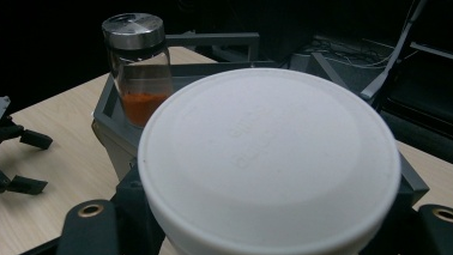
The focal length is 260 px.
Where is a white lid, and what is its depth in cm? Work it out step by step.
Pixel: (272, 156)
Opposite edges: (138, 162), (398, 162)
Size in the image = 398 − 138 = 260 px
Actual size ≈ 7.1 cm
Distance = focal length × actual size / size in the image = 260 × 7.1 / 260 = 7.1 cm
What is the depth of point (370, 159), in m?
0.070
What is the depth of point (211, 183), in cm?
6.7
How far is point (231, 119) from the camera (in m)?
0.083
